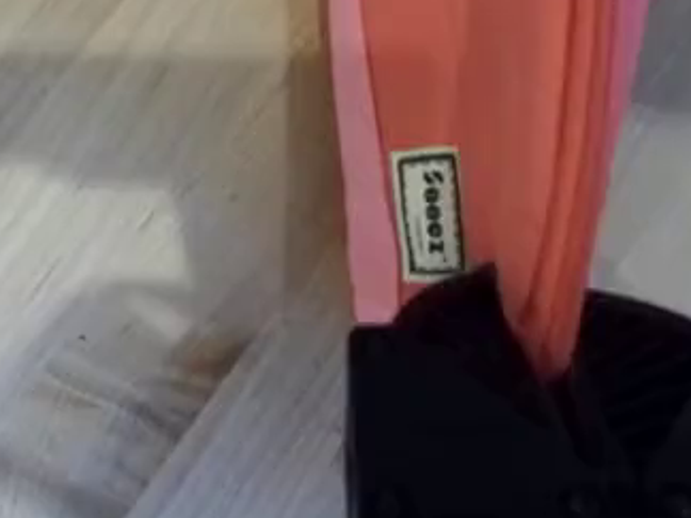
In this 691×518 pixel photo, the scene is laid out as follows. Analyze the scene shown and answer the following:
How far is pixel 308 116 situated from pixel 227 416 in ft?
0.319

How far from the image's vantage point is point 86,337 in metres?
0.229

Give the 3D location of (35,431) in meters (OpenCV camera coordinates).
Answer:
(-0.091, 0.051, 0.227)

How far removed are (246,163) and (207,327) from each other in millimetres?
52

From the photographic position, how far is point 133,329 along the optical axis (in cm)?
23.2

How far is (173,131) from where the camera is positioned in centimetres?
23.2

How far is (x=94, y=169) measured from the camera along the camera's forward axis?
226 millimetres

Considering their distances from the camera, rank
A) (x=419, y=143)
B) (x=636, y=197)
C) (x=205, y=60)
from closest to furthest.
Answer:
(x=419, y=143) → (x=205, y=60) → (x=636, y=197)

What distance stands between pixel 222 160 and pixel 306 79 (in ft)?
0.119

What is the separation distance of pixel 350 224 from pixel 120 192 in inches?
2.72

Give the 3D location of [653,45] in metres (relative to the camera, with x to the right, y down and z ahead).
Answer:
(0.108, -0.075, 0.273)

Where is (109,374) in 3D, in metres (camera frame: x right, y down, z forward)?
(-0.070, 0.034, 0.232)

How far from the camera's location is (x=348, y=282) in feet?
0.819

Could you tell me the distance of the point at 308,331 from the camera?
247mm

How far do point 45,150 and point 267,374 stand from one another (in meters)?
0.094

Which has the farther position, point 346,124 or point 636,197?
point 636,197

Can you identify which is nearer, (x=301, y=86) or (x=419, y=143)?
(x=419, y=143)

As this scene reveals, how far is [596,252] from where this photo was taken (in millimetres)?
273

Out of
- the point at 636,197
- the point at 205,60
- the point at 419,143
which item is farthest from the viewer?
the point at 636,197

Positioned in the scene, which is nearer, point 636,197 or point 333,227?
point 333,227

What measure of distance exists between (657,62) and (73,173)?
0.657 ft

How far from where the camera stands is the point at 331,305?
0.248 metres

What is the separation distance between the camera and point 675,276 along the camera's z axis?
28.2 cm
